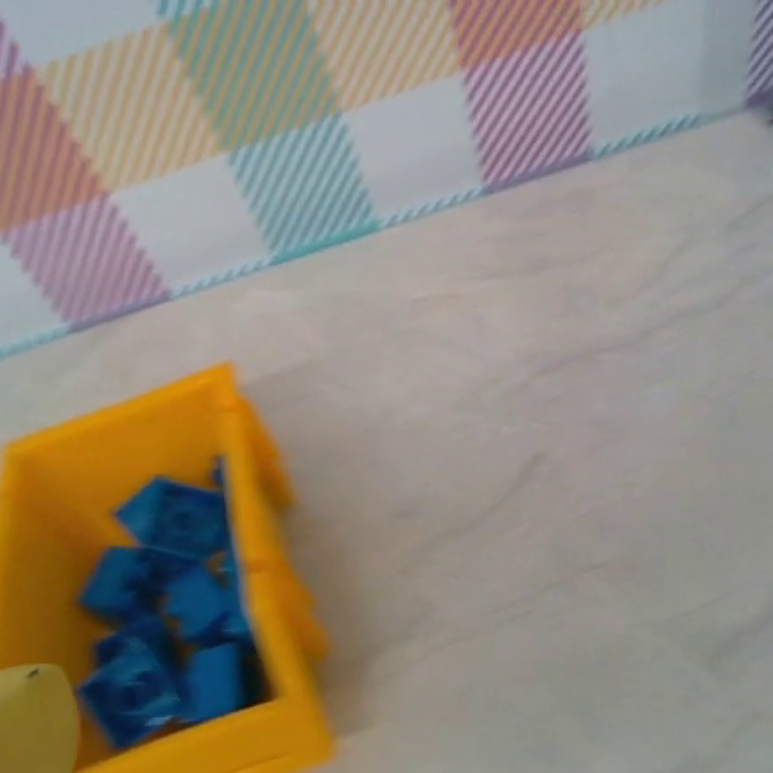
[INFO] required lateral move for the blue lego at (x=176, y=519): left
[INFO] fingertips to the blue lego at (x=176, y=519) along approach axis: 22 cm
